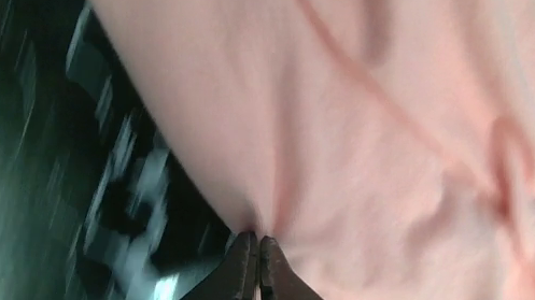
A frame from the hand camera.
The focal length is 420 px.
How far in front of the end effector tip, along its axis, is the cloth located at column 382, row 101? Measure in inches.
1.8in.
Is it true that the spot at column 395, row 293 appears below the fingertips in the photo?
Yes.
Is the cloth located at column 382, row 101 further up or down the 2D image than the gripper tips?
Up.
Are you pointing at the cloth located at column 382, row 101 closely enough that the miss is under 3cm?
No.
